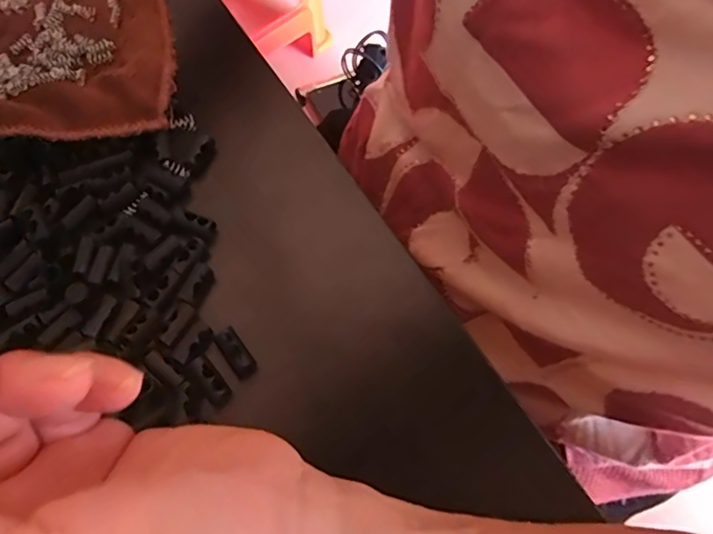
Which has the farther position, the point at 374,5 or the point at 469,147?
the point at 374,5

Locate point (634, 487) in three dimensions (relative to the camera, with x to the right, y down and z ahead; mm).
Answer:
(171, 136, 388)

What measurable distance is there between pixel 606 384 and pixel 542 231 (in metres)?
0.083

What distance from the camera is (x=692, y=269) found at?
0.202m

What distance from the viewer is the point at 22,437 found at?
0.135 m

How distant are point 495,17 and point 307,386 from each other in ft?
0.954

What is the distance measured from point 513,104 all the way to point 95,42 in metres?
0.221

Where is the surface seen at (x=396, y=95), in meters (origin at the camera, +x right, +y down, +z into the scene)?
(0.025, -0.113, 0.352)

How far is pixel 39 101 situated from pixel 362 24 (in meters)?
1.249

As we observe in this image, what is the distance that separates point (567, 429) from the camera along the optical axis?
0.330 metres

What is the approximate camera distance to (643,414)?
282mm

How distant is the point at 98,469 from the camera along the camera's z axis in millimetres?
145

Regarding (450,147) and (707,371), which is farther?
(450,147)

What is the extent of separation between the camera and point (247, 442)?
15.4cm

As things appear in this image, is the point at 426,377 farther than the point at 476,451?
Yes

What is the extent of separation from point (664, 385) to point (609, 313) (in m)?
0.037

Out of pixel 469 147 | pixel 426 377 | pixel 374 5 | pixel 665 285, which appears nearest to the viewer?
pixel 665 285

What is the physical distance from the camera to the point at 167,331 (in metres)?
0.211

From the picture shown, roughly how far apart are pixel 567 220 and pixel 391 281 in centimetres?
21.7

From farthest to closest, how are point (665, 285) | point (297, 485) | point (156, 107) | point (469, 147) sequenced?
point (469, 147)
point (156, 107)
point (665, 285)
point (297, 485)

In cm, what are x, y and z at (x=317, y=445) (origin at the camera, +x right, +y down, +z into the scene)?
(-3.0, 12.4, 39.6)

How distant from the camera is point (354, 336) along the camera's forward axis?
1.416ft

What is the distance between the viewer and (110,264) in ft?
0.724
